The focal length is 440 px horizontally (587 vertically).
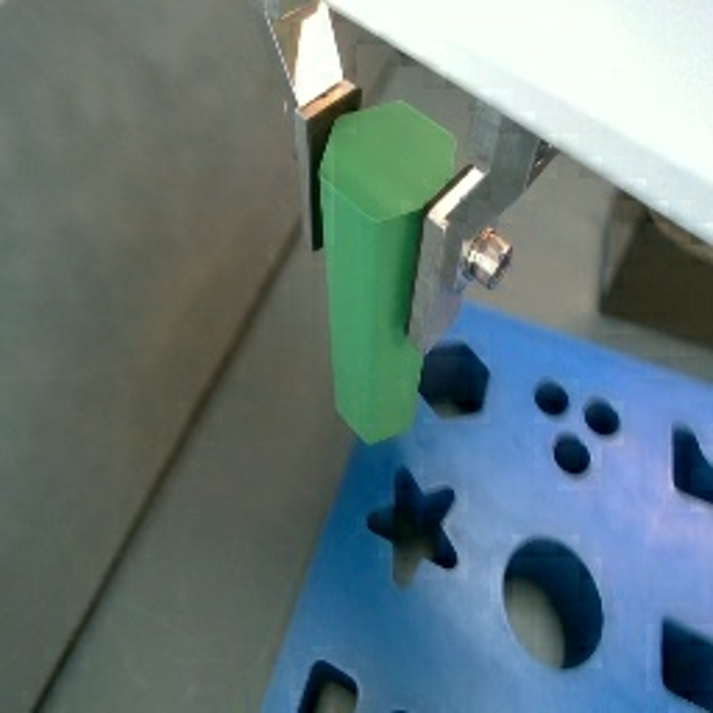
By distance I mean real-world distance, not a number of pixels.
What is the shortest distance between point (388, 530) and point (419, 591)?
41 millimetres

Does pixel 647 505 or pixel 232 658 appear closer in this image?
pixel 647 505

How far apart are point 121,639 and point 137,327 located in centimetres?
13.9

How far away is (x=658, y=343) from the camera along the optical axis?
31.3cm

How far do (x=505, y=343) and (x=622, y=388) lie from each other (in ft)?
0.213

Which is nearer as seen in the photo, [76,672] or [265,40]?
[265,40]

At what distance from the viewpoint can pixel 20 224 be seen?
0.762 feet

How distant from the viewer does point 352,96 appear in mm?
136

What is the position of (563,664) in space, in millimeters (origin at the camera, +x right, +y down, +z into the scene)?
(110, 116, 220)

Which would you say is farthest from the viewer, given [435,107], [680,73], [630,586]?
[435,107]

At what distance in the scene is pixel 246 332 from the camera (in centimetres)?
34.1

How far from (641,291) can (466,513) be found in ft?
0.643

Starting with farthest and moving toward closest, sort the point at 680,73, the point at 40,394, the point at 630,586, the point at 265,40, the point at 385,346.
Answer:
the point at 40,394, the point at 630,586, the point at 385,346, the point at 265,40, the point at 680,73

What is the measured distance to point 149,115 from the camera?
29.2 cm

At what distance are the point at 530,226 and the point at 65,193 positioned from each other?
34.5 cm

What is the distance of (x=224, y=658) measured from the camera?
238 millimetres

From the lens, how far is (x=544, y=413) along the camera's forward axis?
0.852 ft

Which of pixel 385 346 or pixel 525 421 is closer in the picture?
pixel 385 346

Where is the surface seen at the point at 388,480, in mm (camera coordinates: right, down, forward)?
(21, 47, 226)

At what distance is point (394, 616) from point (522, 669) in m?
0.056

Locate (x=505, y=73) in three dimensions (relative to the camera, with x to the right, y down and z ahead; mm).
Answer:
(26, -36, 72)

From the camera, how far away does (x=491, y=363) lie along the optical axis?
0.254 meters

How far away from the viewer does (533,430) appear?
9.19 inches
